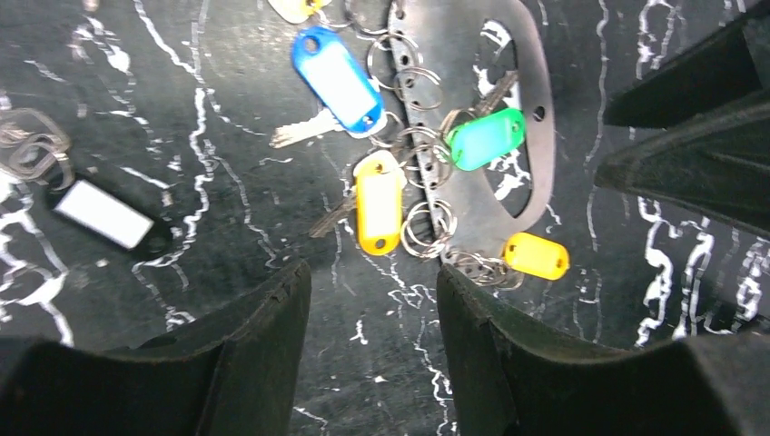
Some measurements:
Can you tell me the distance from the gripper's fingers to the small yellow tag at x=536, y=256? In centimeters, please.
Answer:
about 12.4 centimeters
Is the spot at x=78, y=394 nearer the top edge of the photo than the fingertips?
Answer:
no
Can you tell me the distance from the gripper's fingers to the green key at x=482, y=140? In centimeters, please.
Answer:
about 9.0 centimeters
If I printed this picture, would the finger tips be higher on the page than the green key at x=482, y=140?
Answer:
no
